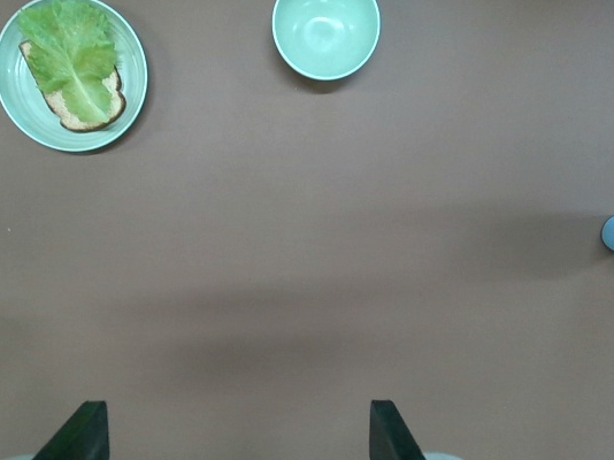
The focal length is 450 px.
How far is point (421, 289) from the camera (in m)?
0.65
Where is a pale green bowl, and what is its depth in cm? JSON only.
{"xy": [327, 12], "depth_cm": 58.1}
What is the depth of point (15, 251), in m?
0.63
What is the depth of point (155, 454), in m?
0.68
